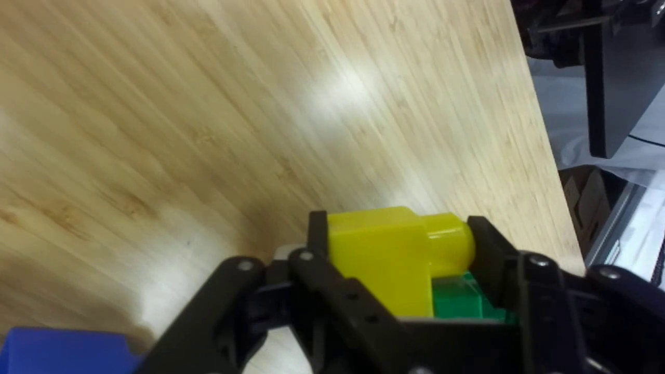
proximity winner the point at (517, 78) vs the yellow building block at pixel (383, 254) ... The yellow building block at pixel (383, 254)
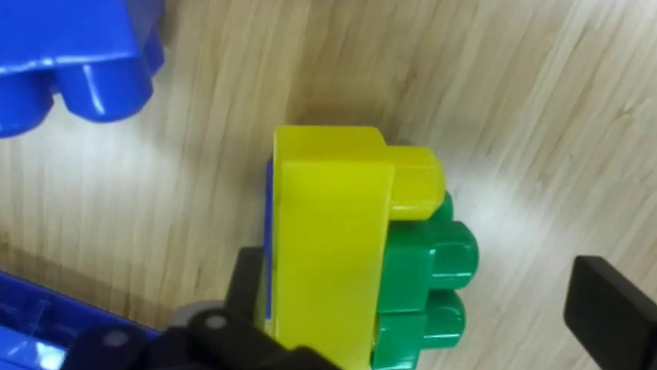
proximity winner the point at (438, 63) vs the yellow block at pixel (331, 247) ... The yellow block at pixel (331, 247)
